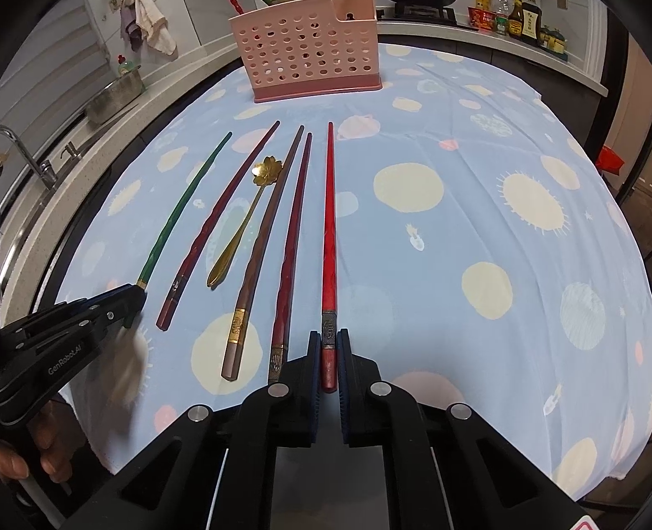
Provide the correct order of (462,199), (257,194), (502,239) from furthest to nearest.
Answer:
(257,194)
(462,199)
(502,239)

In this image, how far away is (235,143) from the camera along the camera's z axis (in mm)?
251

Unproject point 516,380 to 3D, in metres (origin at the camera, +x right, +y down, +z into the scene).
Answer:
(0.096, 0.057, 0.094)

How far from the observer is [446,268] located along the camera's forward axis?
13.6 centimetres

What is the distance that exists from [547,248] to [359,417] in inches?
6.52

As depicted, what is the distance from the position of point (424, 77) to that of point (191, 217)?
375mm

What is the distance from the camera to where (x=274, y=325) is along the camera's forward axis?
0.437 ft

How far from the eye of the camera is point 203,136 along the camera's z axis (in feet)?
0.94

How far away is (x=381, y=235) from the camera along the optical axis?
0.15 meters

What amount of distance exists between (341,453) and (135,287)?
16.6cm

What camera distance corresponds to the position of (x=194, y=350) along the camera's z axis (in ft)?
0.44

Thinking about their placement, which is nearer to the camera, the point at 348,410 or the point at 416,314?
the point at 348,410

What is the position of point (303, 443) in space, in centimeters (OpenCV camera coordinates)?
(-0.6, 4.9, 5.9)

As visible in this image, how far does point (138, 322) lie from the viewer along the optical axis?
0.493ft

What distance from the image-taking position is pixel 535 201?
5.94 inches

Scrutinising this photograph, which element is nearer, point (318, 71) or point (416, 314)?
point (416, 314)

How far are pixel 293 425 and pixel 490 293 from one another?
0.396 feet
